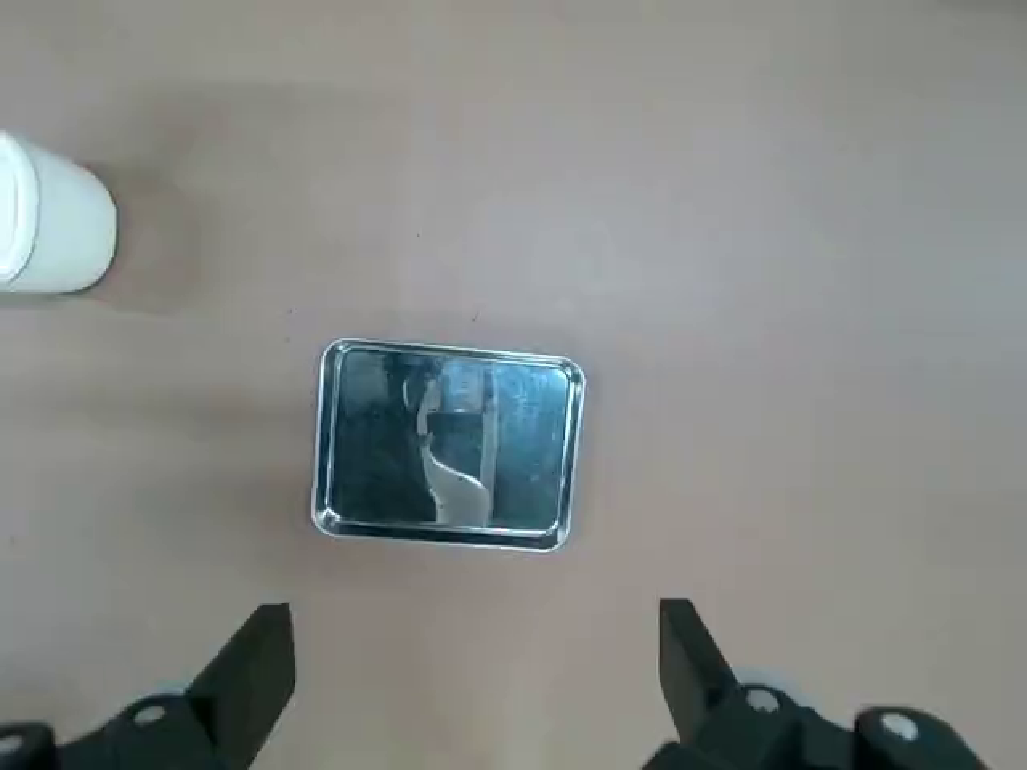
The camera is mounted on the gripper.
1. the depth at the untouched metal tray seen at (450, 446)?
25.2 inches
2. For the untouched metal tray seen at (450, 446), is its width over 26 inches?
no
